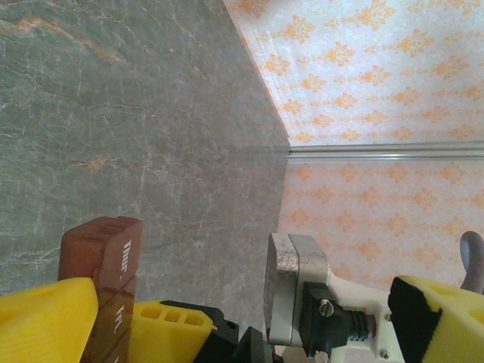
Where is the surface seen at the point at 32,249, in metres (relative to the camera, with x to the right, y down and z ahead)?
(-0.153, 0.050, 0.219)

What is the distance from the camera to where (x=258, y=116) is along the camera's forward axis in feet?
2.049

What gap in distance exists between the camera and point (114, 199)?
0.288 metres

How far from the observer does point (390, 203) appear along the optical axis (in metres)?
0.765

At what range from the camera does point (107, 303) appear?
121mm

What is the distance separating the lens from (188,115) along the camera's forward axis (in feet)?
1.299

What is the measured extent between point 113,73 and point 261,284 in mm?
533

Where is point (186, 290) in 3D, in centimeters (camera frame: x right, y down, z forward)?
(-7.0, 14.6, 40.3)

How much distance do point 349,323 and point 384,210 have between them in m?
0.737

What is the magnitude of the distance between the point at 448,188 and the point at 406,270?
229mm

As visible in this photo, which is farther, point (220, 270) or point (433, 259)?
point (433, 259)

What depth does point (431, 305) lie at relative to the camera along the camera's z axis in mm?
78

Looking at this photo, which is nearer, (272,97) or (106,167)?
(106,167)

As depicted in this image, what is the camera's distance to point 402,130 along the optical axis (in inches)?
29.03

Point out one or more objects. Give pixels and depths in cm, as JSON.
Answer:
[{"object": "containers", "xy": [106, 253], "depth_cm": 11.2}]

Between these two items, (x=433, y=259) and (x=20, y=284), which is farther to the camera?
(x=433, y=259)

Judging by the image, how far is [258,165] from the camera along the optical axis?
631 mm

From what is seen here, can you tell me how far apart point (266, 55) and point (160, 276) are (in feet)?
1.523
